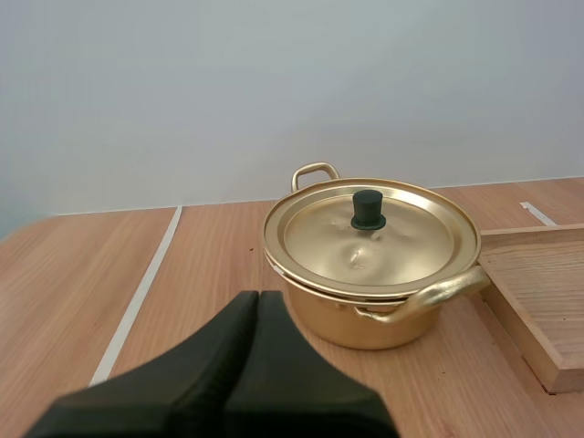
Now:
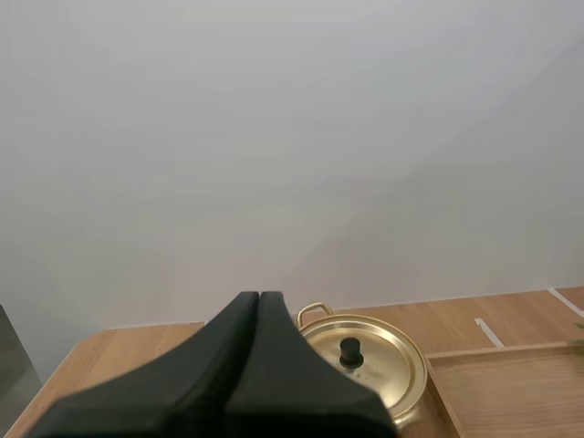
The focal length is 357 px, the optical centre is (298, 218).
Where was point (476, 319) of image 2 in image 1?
[522, 203]
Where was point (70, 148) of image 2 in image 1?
out of view
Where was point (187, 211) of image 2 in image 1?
[140, 43]
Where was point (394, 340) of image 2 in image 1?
[426, 205]
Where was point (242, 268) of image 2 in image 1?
[220, 134]
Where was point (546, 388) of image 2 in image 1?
out of view
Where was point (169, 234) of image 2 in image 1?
[118, 81]
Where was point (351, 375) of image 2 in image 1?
[369, 238]
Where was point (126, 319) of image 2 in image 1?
[76, 204]
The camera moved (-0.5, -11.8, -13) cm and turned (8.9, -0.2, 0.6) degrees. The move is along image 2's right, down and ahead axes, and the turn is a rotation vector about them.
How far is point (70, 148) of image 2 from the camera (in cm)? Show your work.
Match in image 1: out of view, so can't triangulate
Depth by eye ≈ 49.6 cm
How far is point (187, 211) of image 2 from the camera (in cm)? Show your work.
Match in image 1: (140, 43)
Lens distortion: small
With the camera's turn undone = (140, 43) rotated by (-8.9, 0.2, -0.6) degrees = (149, 109)
Shift in y = 109 - 211 = -102 px
Pixels from centre = 109 - 218 = -109 px
Depth = (focal length * move down - pixels from centre * move ahead) / shift = (357 * (-11.8) - (-109) * (-13)) / (-102) = (-4212.6 - 1417) / (-102) = -5629.6 / (-102) = 55.2 cm
